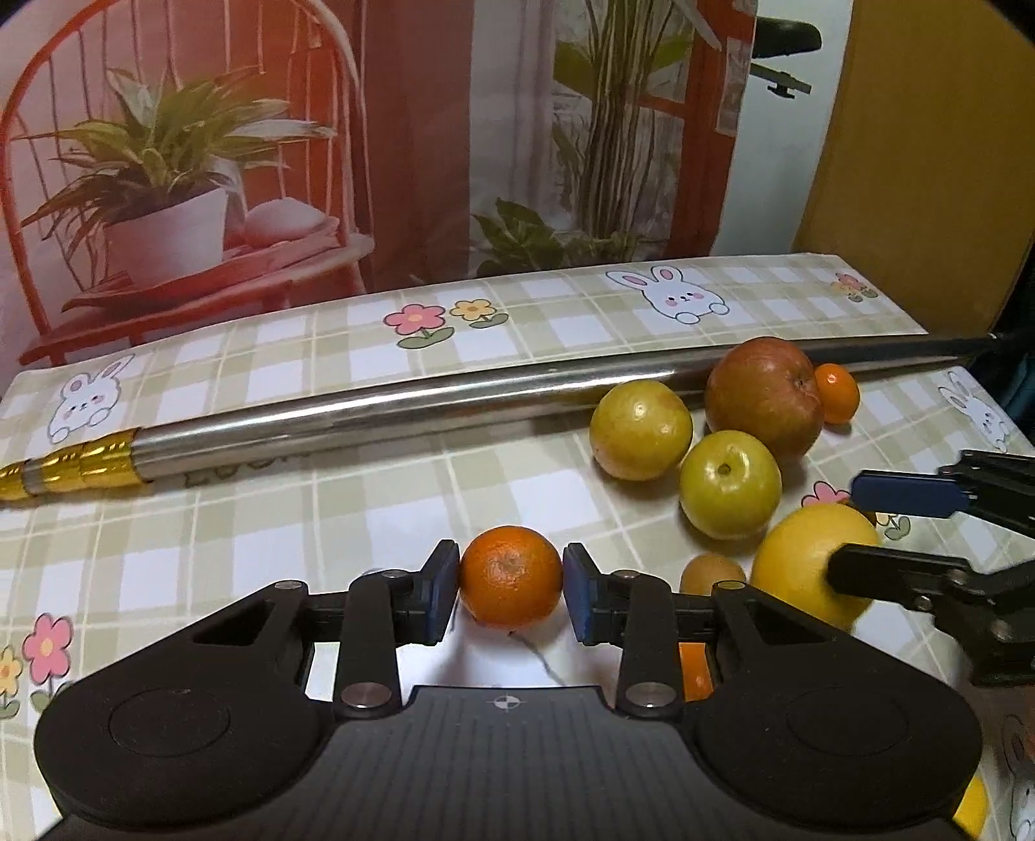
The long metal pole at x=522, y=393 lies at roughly 21.6 centimetres from the camera.
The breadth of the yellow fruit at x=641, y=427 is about 4.3 centimetres.
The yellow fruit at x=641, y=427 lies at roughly 18.6 centimetres from the camera.
